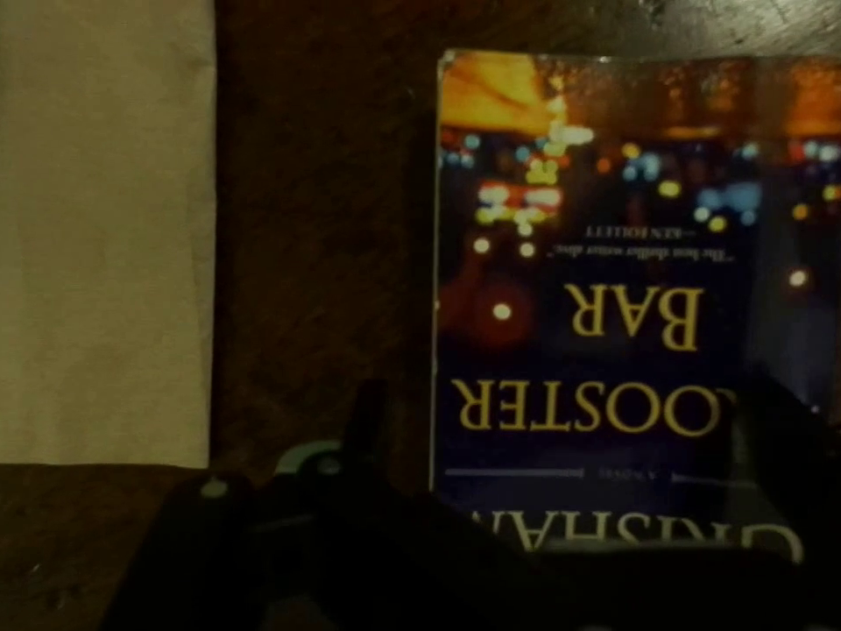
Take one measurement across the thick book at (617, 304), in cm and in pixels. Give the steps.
Real size ≈ 9.9 cm
Edges: (436, 300), (839, 309)
Apparent size = √((839 - 436)² + (309 - 300)²) = 403 px
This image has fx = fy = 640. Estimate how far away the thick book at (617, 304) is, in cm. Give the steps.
Distance from the camera = focal length · real size / apparent size = 640 · 9.9 / 403 = 15.7 cm
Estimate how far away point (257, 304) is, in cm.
20.3
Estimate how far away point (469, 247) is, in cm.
16.2
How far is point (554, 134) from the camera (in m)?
0.16
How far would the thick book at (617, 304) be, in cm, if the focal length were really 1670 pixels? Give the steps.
Distance from the camera = focal length · real size / apparent size = 1670 · 9.9 / 403 = 41.0 cm
